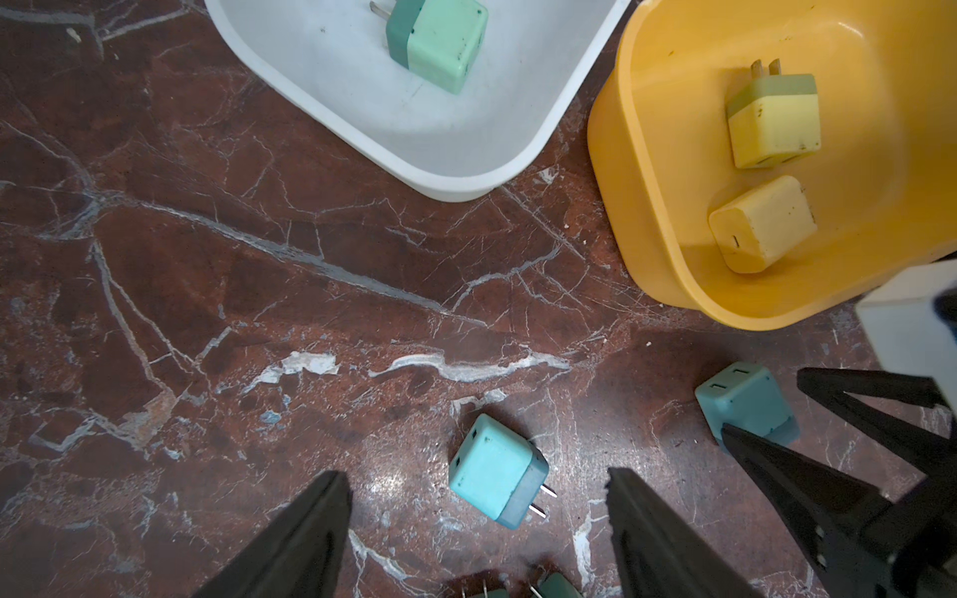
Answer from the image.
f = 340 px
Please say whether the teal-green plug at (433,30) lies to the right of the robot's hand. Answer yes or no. no
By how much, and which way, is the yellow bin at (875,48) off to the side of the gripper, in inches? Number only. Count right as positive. 10.9
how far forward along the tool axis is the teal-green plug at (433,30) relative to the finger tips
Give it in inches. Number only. 6.2
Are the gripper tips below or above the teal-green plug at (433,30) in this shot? below
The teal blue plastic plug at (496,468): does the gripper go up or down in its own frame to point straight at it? down
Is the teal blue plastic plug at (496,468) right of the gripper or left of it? right
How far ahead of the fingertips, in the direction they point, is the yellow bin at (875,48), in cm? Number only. 21.9
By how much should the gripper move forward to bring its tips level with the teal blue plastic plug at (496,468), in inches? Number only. 2.5
